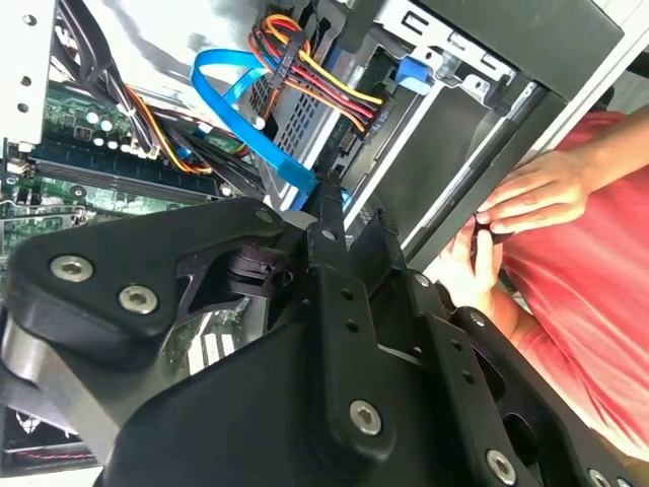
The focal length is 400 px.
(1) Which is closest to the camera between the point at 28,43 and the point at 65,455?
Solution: point at 28,43
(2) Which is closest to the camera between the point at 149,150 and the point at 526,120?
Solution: point at 526,120
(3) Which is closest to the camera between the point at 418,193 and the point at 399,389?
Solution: point at 399,389
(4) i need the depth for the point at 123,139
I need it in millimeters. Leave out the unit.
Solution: 297
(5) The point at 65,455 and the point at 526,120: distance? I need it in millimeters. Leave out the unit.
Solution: 398
